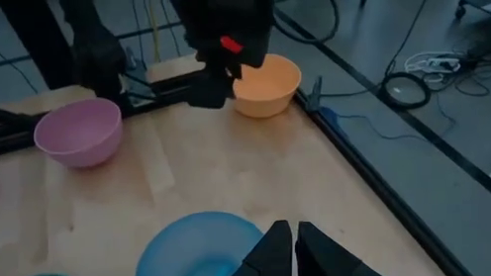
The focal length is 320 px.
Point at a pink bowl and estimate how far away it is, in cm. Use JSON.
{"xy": [78, 133], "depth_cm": 62.3}
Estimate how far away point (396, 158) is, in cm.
162.0
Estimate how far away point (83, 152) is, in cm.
53.4
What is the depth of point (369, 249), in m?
0.48
